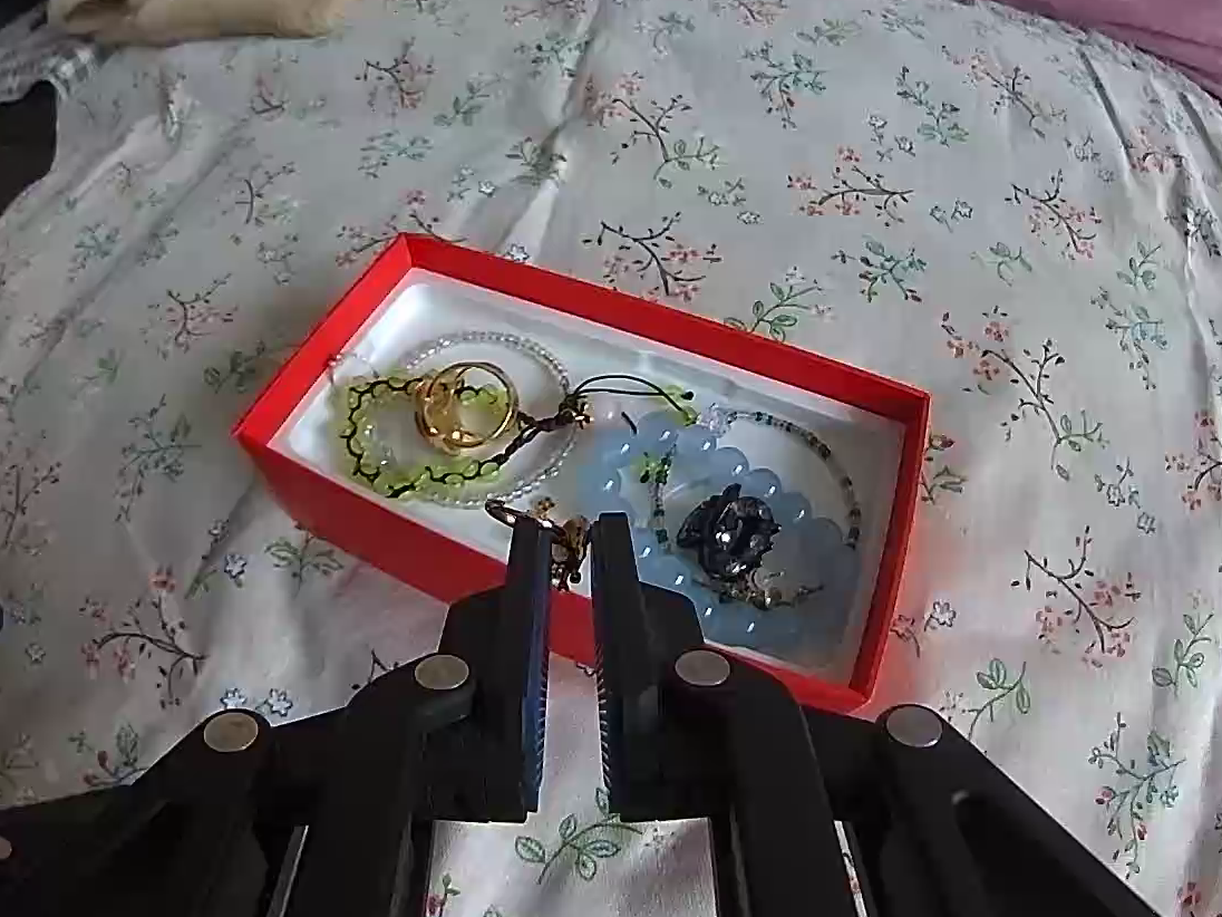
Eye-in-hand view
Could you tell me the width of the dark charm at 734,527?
Just about 0.9 inches.
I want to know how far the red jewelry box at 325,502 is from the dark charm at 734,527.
Close to 4.5 inches.
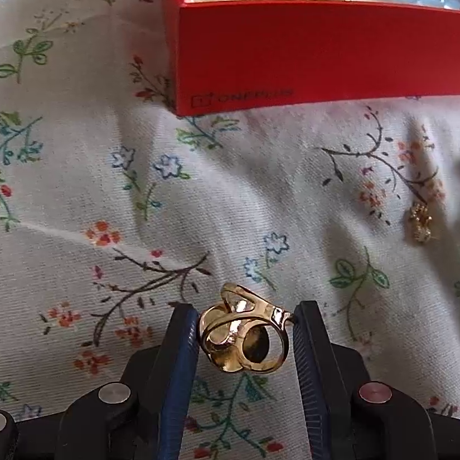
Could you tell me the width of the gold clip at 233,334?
Just about 1.1 inches.
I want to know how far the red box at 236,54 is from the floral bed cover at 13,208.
Close to 3.8 inches.
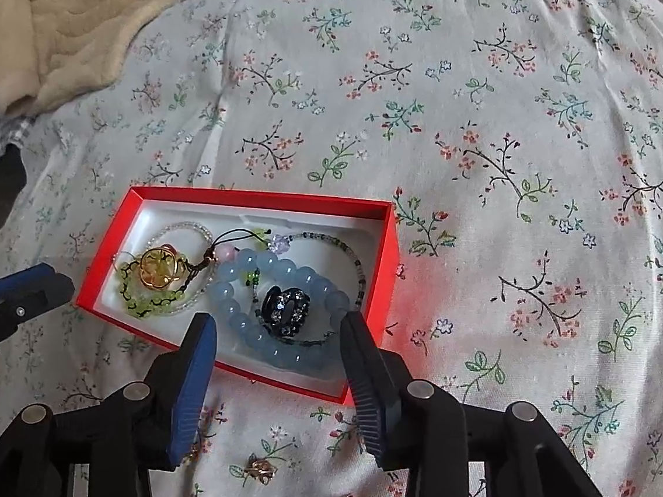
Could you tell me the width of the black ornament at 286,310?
Just about 0.9 inches.
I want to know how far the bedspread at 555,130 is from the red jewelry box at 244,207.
Close to 8.4 inches.
